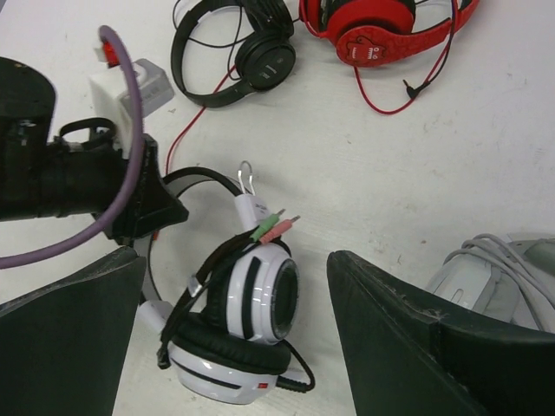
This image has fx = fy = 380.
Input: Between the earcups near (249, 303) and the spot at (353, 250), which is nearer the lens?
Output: the earcups near (249, 303)
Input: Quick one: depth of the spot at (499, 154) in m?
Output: 0.392 m
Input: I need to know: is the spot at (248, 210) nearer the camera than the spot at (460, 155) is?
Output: yes
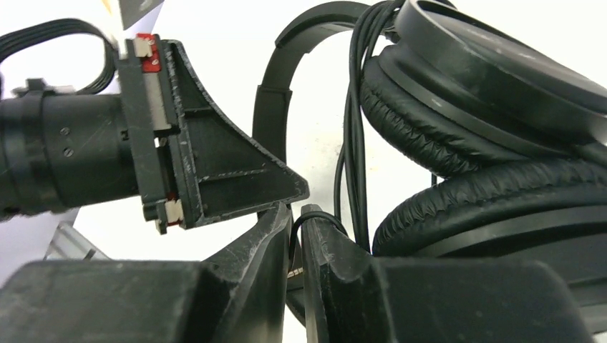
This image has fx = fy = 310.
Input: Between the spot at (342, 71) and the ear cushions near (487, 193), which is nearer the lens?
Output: the ear cushions near (487, 193)
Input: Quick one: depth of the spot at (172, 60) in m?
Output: 0.161 m
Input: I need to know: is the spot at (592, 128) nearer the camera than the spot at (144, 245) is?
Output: yes
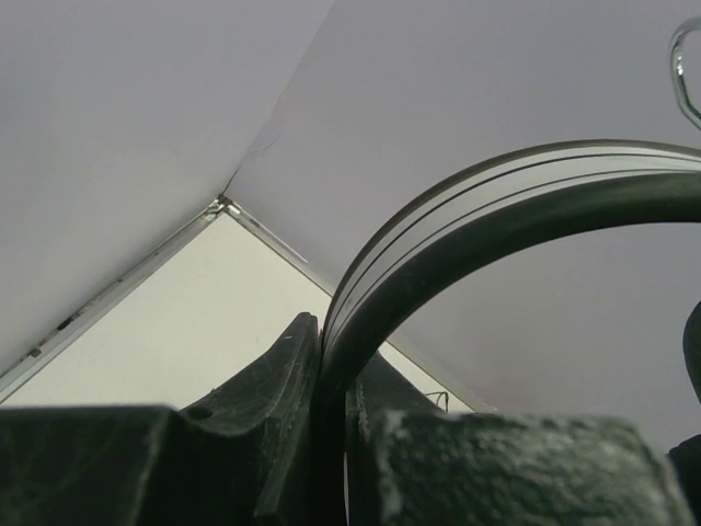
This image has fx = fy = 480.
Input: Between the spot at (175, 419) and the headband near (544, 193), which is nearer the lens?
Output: the spot at (175, 419)
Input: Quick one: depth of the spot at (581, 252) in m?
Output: 0.752 m
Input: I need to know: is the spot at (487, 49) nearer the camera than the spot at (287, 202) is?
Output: yes
